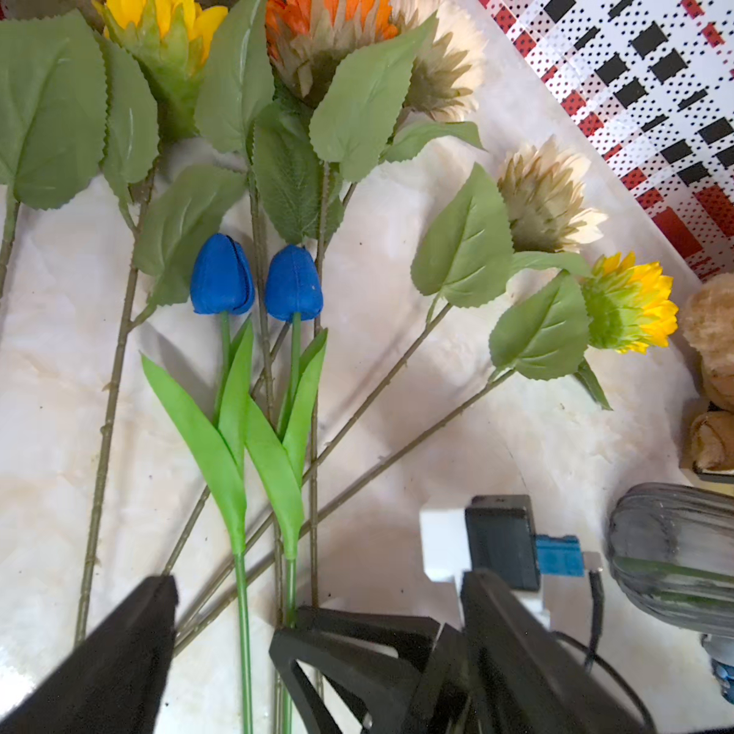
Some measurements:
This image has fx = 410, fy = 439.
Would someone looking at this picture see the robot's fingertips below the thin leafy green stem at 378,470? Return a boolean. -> true
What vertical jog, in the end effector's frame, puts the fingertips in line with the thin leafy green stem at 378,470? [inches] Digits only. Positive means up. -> -3.9
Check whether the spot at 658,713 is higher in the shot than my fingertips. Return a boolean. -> false
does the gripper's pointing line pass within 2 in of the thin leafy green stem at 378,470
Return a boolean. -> false
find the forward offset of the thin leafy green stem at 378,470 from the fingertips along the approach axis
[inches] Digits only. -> 6.1
